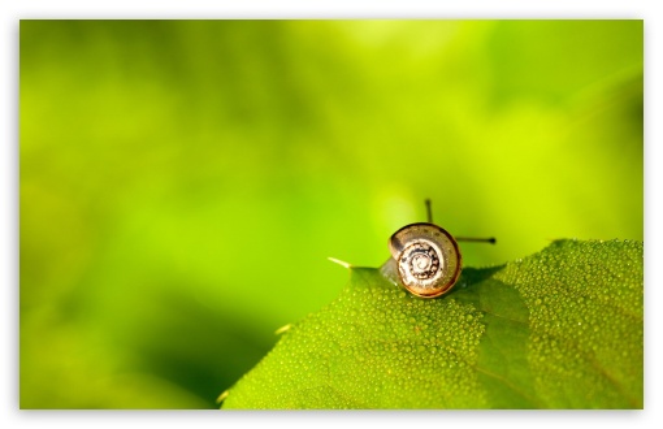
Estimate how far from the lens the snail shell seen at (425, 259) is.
~100 mm
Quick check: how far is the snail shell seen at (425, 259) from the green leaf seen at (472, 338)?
~9 mm
